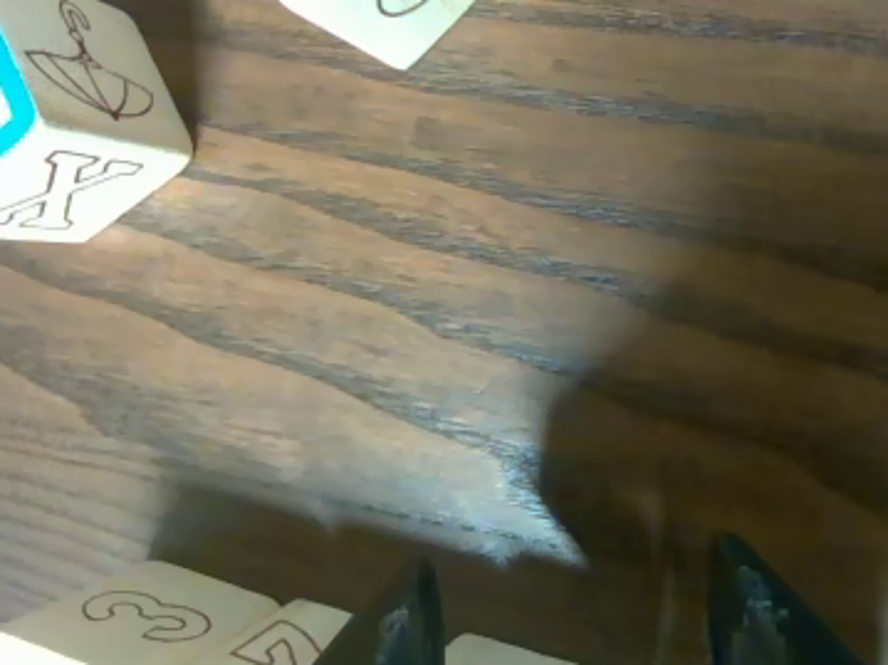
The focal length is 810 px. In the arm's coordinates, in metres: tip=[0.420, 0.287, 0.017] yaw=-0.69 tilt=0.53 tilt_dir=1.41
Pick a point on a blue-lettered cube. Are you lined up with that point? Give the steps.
Blue-lettered cube: pixel (18, 124)
Spot straight below the gripper: (595, 564)
Error right in the image ≈ -0.071 m
Error up in the image ≈ 0.061 m
Image right, in the arm's axes = (cos(yaw), sin(yaw)) = (cos(-0.69), sin(-0.69)) = (0.771, -0.637)
Image up, in the arm's axes = (-sin(yaw), cos(yaw)) = (0.637, 0.771)
Move = error right × image right + error up × image up = -0.071 × (0.771, -0.637) + 0.061 × (0.637, 0.771) = (-0.016, 0.092) m
New position = tip + move = (0.420, 0.287) + (-0.016, 0.092) = (0.404, 0.379) m
Length of the move = √((-0.016)² + 0.092²) = 0.093 m
Lined up (within 0.02 m)? 0.093 ≥ 0.02, so no
